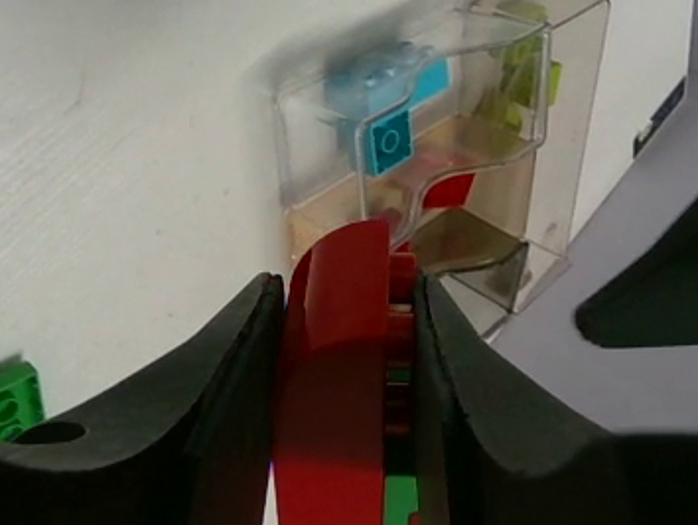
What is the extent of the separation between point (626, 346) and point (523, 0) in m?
0.33

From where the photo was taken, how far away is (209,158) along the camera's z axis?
377 millimetres

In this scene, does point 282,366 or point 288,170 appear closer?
point 282,366

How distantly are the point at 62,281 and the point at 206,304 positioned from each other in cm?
9.3

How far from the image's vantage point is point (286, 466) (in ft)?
0.44

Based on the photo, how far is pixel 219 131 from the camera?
374 mm

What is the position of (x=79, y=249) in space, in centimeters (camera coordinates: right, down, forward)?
(-11.9, -0.6, 34.7)

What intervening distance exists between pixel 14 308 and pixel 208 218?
0.10 metres

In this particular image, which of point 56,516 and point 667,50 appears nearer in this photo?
point 56,516

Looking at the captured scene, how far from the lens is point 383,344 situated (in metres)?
0.12

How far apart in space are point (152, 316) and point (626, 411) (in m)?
0.46

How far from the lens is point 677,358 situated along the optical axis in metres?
0.70

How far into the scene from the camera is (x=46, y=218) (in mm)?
327

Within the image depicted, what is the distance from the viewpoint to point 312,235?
1.410 ft

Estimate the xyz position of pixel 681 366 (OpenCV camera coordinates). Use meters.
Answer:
(0.300, 0.093, 0.693)

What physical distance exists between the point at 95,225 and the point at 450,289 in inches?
12.41

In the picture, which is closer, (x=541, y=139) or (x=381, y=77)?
(x=381, y=77)

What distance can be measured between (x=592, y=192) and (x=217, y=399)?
29.05 inches

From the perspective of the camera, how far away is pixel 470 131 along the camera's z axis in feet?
1.66

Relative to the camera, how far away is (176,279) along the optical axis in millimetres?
400

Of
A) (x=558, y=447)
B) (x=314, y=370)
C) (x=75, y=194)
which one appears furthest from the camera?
(x=75, y=194)

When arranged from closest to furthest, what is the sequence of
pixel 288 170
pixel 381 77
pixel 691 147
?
pixel 381 77 < pixel 288 170 < pixel 691 147

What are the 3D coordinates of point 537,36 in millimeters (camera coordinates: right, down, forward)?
(107, -129, 428)
